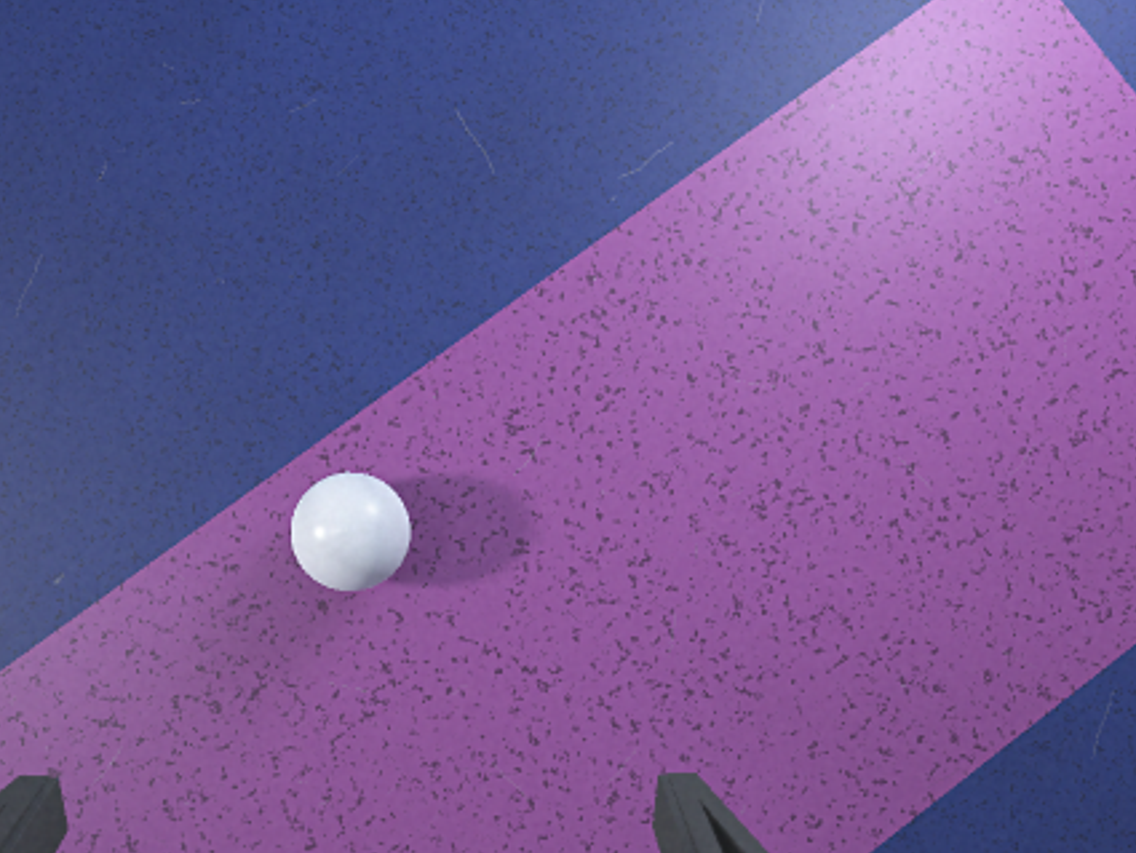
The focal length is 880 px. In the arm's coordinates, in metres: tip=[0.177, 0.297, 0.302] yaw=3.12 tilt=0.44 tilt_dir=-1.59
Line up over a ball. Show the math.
Ball: at (351, 530)
Where the gripper would land: (418, 645)
Offset right in the image ≈ -0.022 m
Offset up in the image ≈ 0.043 m
Image right, in the arm's axes = (cos(yaw), sin(yaw)) = (cos(3.12), sin(3.12)) = (-1.000, 0.022)
Image up, in the arm's axes = (-sin(yaw), cos(yaw)) = (-0.022, -1.000)
Move = offset right * image right + offset up * image up = -0.022 * (-1.000, 0.022) + 0.043 * (-0.022, -1.000) = (0.021, -0.043) m
Target = tip + move = (0.177, 0.297) + (0.021, -0.043) = (0.198, 0.254) m
Distance to move = sqrt(0.021^2 + (-0.043)^2) = 0.048 m
Already lined up (within 0.02 m)? 0.048 >= 0.02, so no
